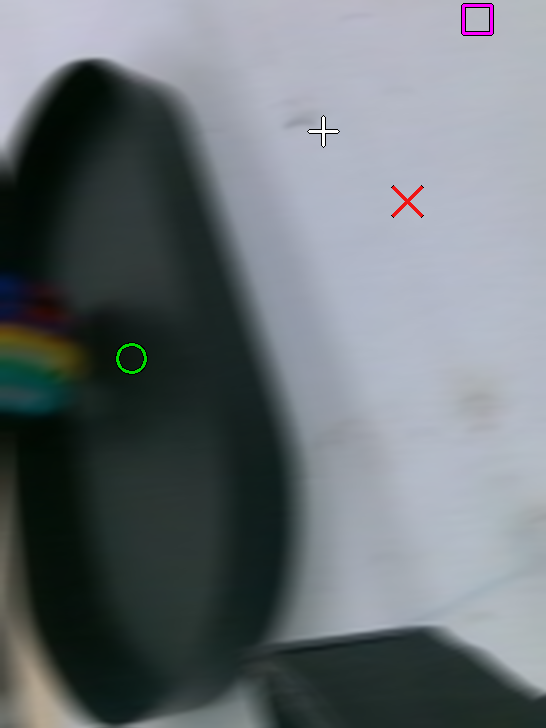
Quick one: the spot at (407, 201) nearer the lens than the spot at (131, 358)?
Yep
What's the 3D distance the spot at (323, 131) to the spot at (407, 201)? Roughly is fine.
Estimated: 2 inches.
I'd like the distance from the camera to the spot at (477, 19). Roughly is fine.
About 9 inches from the camera.
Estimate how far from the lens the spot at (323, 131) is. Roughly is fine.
Somewhere near 10 inches.
